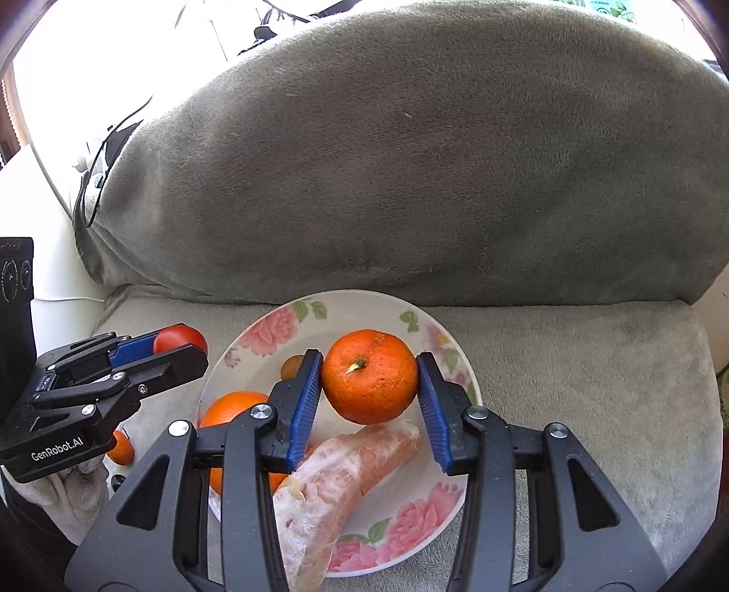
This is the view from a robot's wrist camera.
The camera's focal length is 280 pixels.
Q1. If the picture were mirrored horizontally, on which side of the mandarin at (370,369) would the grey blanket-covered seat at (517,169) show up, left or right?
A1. left

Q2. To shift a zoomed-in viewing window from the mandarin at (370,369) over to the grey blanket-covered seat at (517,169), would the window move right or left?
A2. right

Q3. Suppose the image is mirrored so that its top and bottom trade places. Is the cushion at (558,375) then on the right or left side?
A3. right

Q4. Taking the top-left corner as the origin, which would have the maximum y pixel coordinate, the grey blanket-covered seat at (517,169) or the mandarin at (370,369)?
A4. the mandarin

